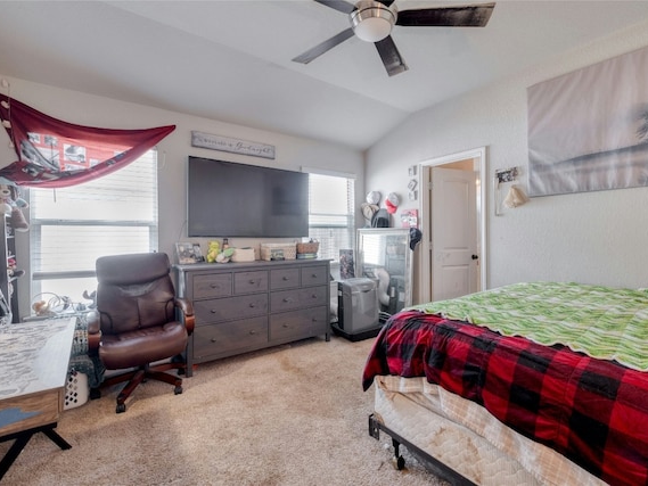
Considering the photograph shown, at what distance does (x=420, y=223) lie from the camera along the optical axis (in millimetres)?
3877

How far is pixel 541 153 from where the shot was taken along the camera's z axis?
2771mm

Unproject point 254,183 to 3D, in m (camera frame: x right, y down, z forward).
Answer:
(-0.78, -0.67, 3.54)

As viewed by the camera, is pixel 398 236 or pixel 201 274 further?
pixel 398 236

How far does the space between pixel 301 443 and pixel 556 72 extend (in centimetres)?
362

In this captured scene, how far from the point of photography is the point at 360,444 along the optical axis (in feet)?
5.88

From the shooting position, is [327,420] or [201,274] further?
[201,274]

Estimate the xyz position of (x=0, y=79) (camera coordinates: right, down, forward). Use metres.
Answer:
(-2.51, -1.28, 2.50)

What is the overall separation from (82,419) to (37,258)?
141cm

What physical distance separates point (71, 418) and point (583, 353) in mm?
2962

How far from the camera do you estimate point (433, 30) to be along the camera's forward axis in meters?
2.48

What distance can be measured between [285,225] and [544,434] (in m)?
3.15

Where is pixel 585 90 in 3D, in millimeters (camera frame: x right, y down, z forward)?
(2199, -1280, 2504)

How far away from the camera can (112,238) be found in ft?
9.74

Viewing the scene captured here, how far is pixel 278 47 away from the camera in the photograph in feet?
8.70

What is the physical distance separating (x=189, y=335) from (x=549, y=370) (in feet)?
7.89

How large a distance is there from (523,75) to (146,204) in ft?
12.7

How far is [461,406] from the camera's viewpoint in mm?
1320

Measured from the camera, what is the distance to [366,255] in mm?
4496

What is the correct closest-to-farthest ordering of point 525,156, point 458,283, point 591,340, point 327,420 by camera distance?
1. point 591,340
2. point 327,420
3. point 525,156
4. point 458,283

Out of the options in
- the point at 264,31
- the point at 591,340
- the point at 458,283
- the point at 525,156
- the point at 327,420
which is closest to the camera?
the point at 591,340

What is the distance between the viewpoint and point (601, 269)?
246cm

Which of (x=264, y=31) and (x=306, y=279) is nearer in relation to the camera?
(x=264, y=31)
